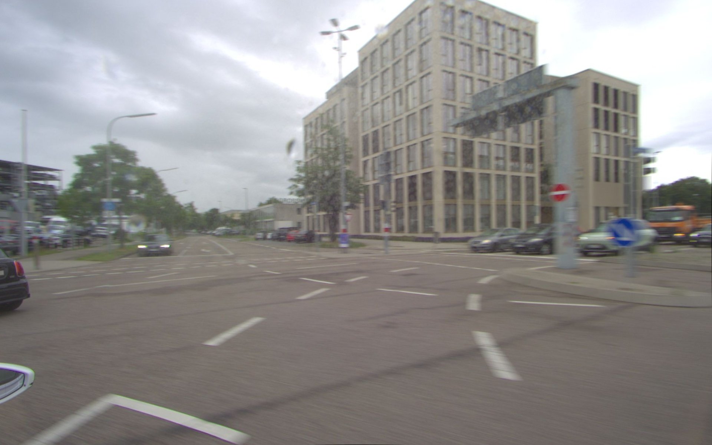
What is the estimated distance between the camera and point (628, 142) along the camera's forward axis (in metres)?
58.1

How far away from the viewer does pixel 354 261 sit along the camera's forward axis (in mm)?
16995

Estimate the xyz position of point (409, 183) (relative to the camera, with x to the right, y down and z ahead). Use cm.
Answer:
(650, -543, 4433)

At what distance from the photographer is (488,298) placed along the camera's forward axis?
297 inches

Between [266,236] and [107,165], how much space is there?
3237 cm

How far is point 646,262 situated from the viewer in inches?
492

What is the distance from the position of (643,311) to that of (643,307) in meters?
0.36

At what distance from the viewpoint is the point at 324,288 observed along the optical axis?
28.9ft

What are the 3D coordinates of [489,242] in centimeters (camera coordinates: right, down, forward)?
(783, 74, 2139)

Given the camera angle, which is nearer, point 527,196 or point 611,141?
point 527,196

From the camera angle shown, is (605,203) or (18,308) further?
(605,203)

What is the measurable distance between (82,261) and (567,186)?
23.1 meters

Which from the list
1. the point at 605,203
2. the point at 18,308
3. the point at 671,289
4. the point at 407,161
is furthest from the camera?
the point at 605,203

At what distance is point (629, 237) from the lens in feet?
23.8

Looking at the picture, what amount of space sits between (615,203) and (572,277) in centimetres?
5852

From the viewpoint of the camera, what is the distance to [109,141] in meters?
24.2

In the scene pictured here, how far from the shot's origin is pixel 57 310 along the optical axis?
22.3 feet

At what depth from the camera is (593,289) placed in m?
7.62

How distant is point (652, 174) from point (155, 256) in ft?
81.3

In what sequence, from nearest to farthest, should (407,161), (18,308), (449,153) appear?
(18,308), (449,153), (407,161)

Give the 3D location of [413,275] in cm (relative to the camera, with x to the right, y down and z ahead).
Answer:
(175, 137, 1117)

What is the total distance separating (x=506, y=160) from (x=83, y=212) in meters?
45.4

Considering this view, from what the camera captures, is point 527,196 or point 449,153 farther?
point 527,196
